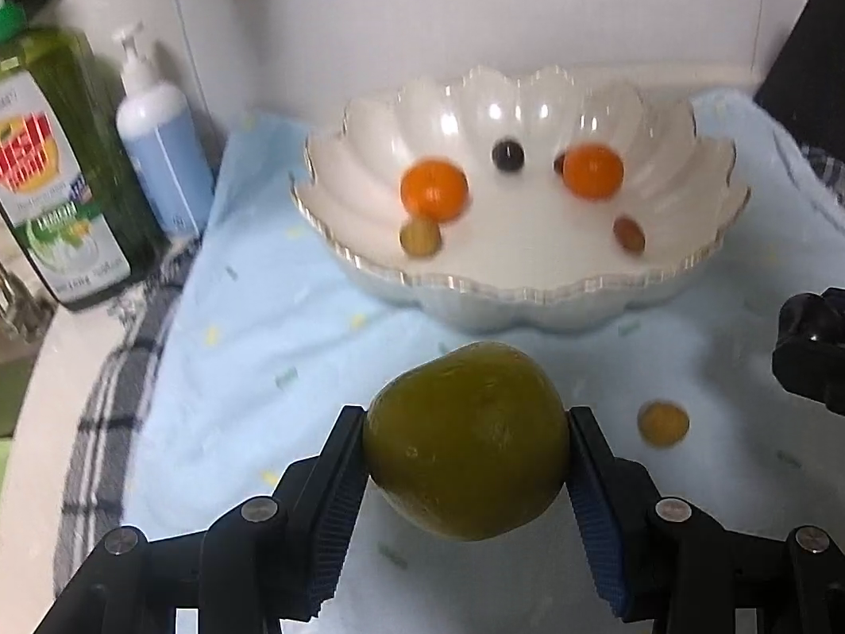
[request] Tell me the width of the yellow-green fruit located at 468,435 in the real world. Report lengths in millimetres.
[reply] 43 mm
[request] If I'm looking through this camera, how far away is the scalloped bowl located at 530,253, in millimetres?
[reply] 310 mm
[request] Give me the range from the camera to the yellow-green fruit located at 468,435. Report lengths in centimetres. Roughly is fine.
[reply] 9 cm
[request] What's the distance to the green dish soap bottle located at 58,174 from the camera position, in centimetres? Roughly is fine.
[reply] 24 cm
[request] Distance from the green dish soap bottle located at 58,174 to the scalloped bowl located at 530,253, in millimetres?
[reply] 331 mm
